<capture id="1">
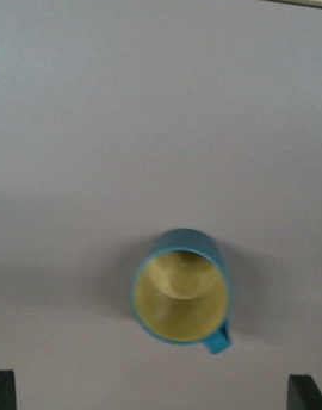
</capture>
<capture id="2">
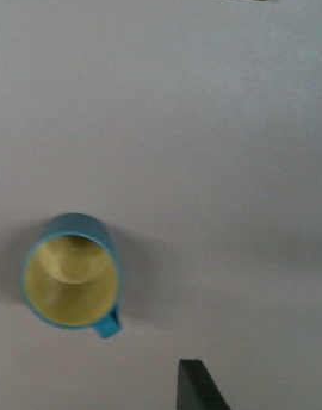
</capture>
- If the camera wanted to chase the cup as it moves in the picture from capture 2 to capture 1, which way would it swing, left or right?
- Right
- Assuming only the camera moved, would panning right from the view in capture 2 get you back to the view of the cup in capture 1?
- No
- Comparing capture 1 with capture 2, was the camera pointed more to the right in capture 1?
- No
